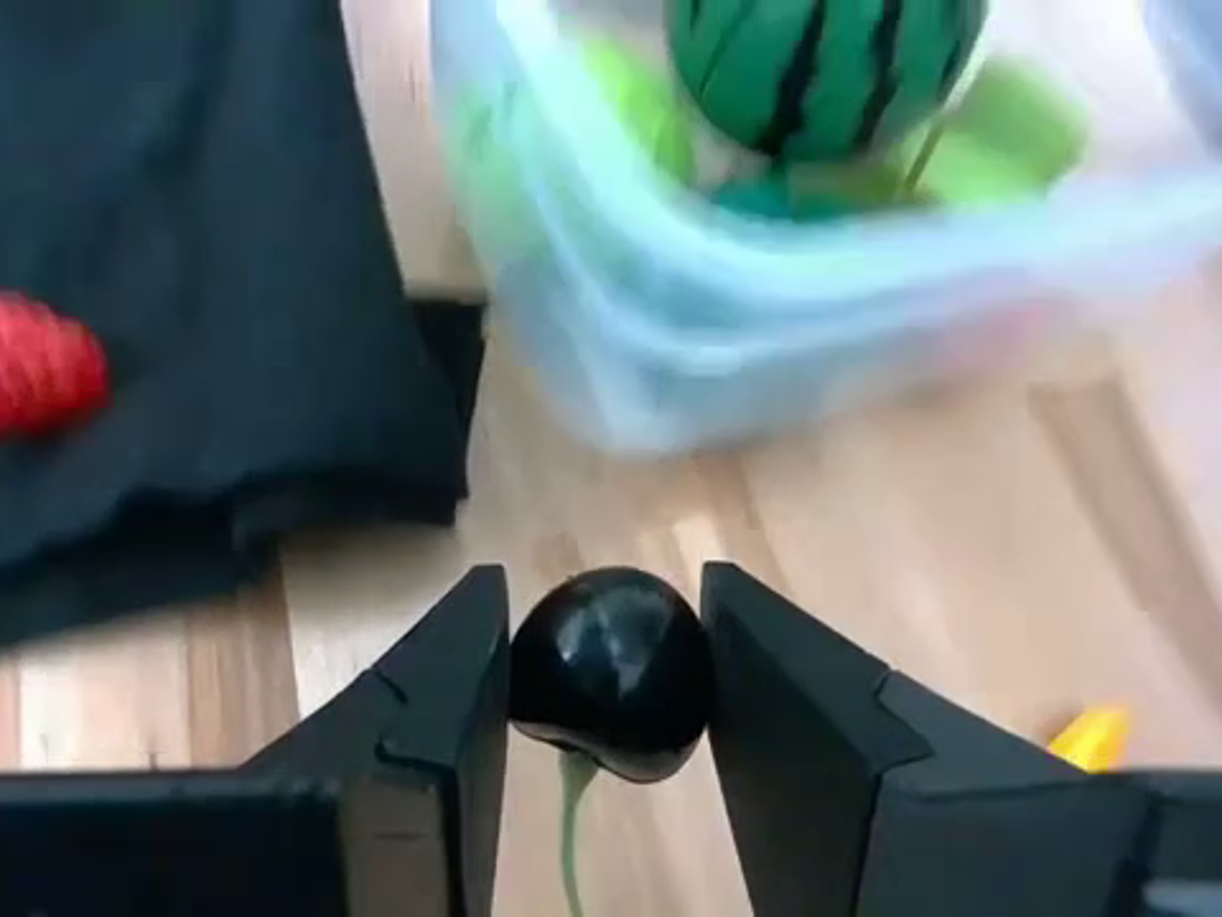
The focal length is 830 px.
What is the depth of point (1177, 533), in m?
0.198
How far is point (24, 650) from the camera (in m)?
0.139
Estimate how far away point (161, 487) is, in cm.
12.8
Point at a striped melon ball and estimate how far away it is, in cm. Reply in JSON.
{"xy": [823, 70], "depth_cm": 14.7}
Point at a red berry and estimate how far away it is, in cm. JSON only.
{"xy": [16, 360], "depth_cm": 14.1}
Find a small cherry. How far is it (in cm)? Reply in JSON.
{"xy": [607, 668], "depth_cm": 9.0}
